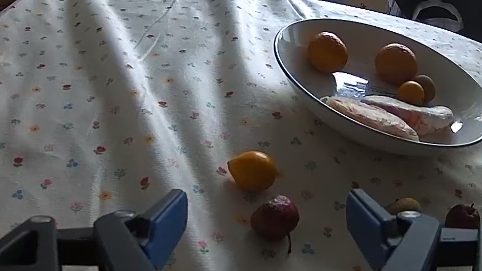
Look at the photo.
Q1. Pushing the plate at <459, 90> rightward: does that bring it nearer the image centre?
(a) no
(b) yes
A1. a

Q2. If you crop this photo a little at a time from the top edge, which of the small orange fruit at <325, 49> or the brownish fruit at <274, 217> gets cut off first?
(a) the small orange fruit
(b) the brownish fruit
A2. a

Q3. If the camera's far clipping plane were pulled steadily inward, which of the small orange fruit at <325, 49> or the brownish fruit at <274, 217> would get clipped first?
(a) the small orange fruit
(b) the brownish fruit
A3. a

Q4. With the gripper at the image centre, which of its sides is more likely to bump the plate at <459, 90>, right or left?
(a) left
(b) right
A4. b

